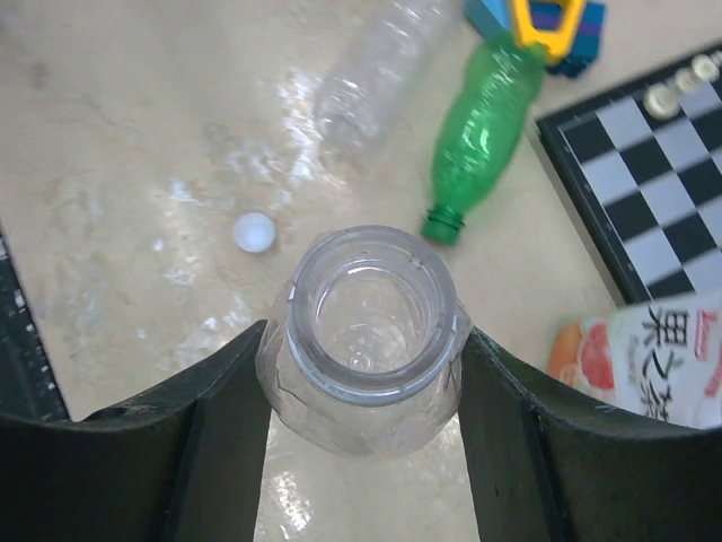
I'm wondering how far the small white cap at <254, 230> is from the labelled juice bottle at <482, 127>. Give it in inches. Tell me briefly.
Just about 7.4 inches.
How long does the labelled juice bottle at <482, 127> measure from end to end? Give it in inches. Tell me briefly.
My estimate is 6.0 inches.
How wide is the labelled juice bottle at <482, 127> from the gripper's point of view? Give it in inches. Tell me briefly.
Around 2.2 inches across.
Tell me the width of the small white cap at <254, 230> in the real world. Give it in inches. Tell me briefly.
My estimate is 1.2 inches.
